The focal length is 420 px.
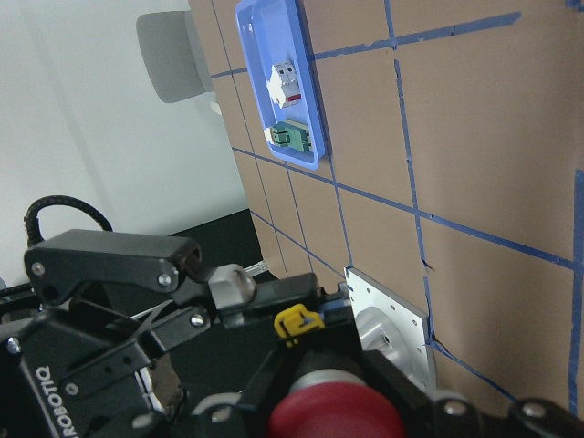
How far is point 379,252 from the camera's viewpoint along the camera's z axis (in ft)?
2.56

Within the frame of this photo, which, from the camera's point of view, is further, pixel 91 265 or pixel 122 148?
pixel 122 148

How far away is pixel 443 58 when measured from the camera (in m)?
0.48

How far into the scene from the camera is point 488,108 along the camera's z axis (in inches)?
17.53

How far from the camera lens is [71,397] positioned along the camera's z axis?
0.17 m

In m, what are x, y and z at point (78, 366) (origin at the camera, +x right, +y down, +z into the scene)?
(-0.085, 0.058, 0.168)

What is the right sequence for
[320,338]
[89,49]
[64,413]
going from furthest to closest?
[89,49] → [64,413] → [320,338]

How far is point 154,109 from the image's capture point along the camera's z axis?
6.756 feet

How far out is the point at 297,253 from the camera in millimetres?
1219

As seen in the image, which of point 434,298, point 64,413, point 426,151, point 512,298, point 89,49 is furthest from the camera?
point 89,49

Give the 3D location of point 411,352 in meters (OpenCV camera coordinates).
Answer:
(0.216, 0.247, 0.783)

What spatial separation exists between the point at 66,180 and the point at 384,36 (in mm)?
1902

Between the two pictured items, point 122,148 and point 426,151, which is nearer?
point 426,151

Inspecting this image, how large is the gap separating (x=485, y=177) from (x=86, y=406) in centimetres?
45.2

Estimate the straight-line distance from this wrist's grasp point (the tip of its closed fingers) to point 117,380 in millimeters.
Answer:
81

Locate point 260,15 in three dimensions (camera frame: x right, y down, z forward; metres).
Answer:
(-0.068, -0.415, 0.863)

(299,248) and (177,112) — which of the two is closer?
(299,248)

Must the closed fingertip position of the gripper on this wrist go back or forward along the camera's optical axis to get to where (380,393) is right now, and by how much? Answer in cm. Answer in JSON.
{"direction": "back", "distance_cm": 3.6}

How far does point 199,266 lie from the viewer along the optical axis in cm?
16.8

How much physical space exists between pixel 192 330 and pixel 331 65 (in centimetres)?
61.4

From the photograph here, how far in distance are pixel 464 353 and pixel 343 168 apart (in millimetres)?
369

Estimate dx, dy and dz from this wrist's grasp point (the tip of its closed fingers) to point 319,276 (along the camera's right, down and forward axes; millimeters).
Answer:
(57, 93, 960)

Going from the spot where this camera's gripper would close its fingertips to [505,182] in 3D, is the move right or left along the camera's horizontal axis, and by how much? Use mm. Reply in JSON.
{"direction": "right", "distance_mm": 218}

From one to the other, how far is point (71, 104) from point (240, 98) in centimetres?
118.5

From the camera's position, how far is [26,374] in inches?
6.73

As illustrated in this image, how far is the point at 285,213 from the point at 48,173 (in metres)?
1.40

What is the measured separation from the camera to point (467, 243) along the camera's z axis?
553 mm
